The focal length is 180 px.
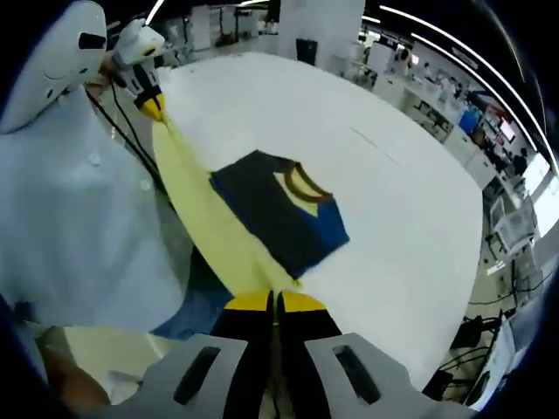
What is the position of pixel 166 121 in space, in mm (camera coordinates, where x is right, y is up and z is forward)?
(-197, 160, 264)

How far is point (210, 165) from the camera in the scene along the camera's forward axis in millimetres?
464

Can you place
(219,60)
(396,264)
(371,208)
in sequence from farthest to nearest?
(219,60) > (371,208) > (396,264)

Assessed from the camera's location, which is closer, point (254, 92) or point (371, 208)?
point (371, 208)

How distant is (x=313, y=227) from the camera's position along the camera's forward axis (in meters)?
0.384

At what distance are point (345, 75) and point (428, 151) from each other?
2516mm

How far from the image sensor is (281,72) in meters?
0.965

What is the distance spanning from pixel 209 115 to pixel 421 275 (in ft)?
2.797

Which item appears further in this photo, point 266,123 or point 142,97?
point 266,123

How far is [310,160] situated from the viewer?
0.499 metres

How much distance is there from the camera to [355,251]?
1.179 feet

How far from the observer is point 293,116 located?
62.9cm

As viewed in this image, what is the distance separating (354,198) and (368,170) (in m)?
0.135

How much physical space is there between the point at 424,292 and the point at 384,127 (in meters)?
0.704

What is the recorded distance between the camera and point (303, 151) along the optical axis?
51.8 centimetres

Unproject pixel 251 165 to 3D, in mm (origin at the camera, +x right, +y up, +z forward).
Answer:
(-61, 117, 470)

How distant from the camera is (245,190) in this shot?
1.393ft

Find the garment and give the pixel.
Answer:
(210,223)
